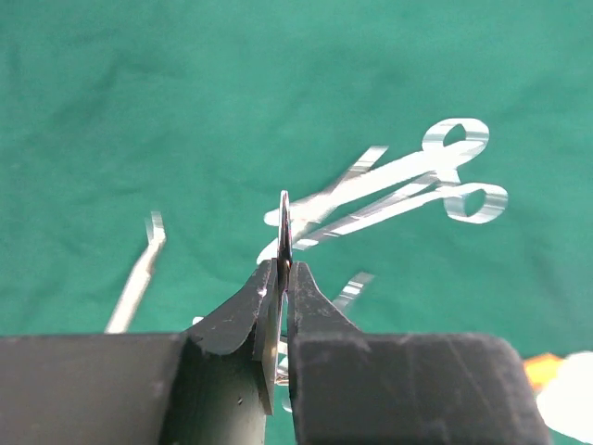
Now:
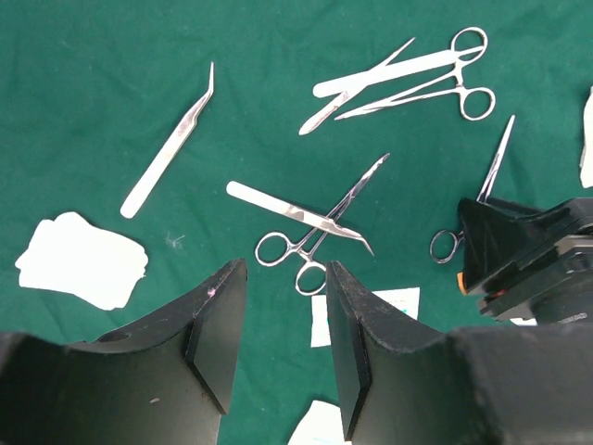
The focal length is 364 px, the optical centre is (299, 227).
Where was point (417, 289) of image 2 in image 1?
hidden
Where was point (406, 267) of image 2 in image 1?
hidden
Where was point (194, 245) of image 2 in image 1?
hidden
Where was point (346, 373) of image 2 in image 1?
on the gripper
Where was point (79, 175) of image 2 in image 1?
[53, 328]
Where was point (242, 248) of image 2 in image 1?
hidden
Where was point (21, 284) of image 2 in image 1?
hidden
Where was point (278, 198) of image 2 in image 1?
hidden
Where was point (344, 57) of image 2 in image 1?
[297, 180]
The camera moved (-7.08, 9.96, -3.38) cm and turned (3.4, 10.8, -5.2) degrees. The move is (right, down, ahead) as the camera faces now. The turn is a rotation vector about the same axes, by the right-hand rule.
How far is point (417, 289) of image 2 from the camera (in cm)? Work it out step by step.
Same point in image 1: hidden, so can't triangulate
Estimated depth ≈ 30.8 cm
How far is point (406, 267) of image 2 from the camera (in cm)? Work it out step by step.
Same point in image 1: hidden, so can't triangulate
Estimated depth ≈ 30.0 cm
